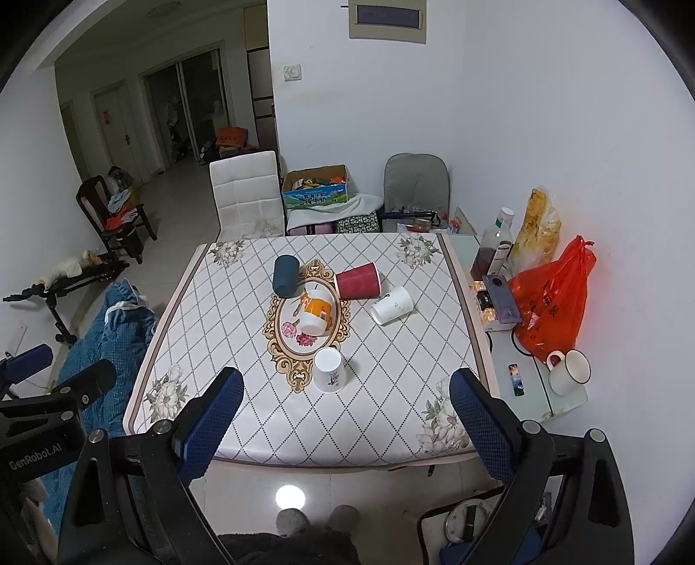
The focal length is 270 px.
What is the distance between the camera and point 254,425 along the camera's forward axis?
482 millimetres

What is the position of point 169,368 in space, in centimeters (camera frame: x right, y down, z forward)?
(-44.6, 18.7, 55.9)

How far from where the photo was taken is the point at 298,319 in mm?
663

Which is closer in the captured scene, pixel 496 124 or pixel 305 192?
pixel 496 124

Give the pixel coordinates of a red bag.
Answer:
[552,300]

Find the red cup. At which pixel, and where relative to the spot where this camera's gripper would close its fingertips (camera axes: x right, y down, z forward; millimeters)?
(359, 280), offset (35, -72, 531)

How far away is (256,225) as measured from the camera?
58.16 inches

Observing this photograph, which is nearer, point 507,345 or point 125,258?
point 507,345

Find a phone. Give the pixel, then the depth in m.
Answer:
(502, 298), 0.609 m

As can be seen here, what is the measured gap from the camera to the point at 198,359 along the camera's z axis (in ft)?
1.906

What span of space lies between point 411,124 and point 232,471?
1.983 meters

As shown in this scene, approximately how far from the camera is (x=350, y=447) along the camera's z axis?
0.455 m

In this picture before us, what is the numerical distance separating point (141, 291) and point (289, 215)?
148.6cm

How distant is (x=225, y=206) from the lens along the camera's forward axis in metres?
1.391

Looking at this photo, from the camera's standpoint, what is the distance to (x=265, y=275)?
2.529ft

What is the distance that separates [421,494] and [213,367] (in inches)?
40.12

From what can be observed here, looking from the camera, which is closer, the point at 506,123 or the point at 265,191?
the point at 506,123

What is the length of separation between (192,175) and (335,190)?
3.395 m

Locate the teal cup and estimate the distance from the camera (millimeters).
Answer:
(286, 276), 690 millimeters

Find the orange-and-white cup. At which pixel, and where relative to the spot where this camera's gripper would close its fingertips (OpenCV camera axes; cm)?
(316, 312), offset (-6.4, 0.1, 47.0)

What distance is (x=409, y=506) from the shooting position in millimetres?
872

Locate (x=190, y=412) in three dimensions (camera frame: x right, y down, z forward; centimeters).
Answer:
(-5.7, 4.3, 8.0)

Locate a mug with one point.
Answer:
(569, 372)
